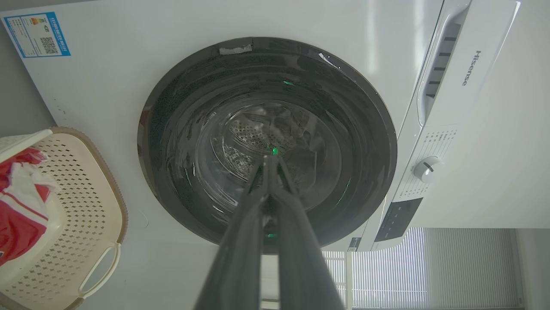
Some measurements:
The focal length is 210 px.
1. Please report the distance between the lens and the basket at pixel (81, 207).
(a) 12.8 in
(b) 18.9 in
(b) 18.9 in
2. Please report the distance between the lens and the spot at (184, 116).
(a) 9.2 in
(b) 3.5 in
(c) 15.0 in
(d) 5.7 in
(c) 15.0 in
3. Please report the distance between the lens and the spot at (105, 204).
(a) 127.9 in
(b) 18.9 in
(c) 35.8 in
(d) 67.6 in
(b) 18.9 in
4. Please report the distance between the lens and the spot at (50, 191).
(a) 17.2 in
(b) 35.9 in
(a) 17.2 in
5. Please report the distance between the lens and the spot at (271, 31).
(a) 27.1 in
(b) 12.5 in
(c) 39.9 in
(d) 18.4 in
(b) 12.5 in
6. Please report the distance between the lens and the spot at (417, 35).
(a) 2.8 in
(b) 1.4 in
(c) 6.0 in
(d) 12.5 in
(d) 12.5 in
